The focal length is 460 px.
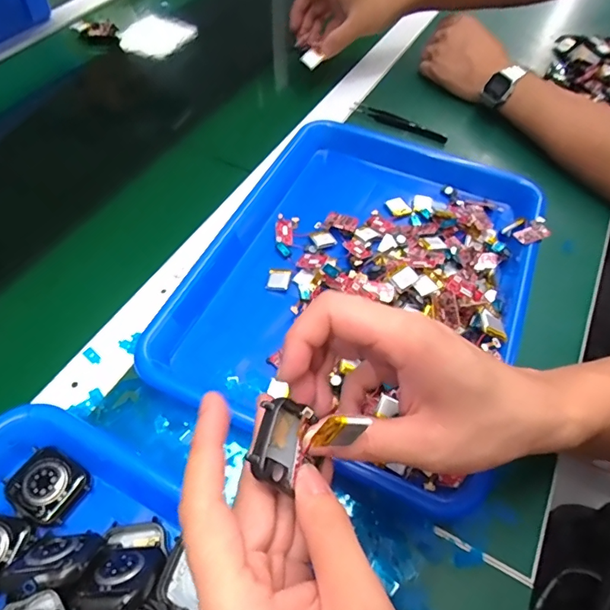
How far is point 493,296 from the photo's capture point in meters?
0.383

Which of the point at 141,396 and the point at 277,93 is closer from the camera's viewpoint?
the point at 141,396

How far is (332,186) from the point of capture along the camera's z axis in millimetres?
516

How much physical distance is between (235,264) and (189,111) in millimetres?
1047

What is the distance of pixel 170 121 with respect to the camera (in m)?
1.247

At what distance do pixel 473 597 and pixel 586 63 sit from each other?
2.074ft

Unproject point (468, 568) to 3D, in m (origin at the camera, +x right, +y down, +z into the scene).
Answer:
(0.099, 0.160, 0.282)

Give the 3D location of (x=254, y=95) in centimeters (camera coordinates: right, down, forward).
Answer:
(-14.5, -59.7, 132.3)

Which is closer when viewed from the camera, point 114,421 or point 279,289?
point 114,421

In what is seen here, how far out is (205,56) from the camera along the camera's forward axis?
1238 millimetres

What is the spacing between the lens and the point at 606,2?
593 mm

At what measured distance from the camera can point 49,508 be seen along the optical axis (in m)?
0.277

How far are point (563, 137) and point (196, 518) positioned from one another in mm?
504

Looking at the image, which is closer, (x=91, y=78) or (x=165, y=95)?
(x=91, y=78)

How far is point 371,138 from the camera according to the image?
0.472 m

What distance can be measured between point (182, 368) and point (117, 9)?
84.8cm

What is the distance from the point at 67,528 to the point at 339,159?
401mm

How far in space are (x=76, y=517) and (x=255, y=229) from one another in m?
0.254

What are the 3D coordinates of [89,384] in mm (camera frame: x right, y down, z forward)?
(-156, 57, 337)

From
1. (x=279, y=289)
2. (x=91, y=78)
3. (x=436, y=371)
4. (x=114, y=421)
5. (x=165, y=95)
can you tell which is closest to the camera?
(x=436, y=371)

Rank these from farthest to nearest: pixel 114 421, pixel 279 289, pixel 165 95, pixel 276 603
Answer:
pixel 165 95, pixel 279 289, pixel 114 421, pixel 276 603

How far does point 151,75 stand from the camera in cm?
121.1

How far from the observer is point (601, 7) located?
1.976ft
